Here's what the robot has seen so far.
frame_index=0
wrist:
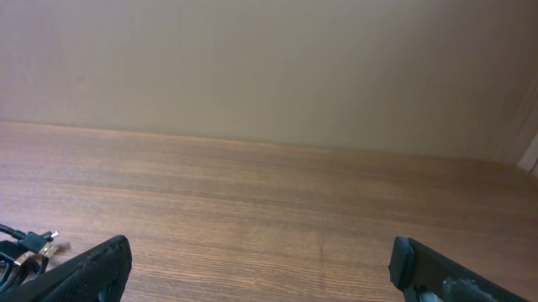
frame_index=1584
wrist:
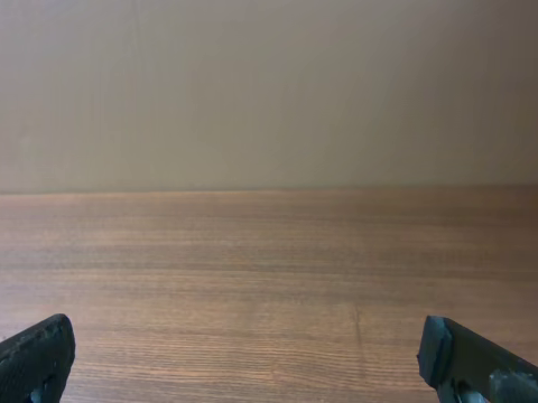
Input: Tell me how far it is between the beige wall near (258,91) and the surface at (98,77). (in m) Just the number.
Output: 0.26
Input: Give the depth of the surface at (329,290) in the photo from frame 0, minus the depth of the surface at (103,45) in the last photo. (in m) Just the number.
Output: -0.25
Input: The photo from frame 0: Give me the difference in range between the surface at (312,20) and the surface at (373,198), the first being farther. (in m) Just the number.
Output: 0.07
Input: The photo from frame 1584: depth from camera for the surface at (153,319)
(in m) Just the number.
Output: 0.36
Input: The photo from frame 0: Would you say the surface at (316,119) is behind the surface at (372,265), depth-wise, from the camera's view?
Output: yes
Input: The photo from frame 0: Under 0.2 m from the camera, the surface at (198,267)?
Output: no
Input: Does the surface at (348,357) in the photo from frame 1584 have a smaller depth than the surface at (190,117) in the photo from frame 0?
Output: yes
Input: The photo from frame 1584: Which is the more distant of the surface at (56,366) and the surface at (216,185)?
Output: surface at (216,185)
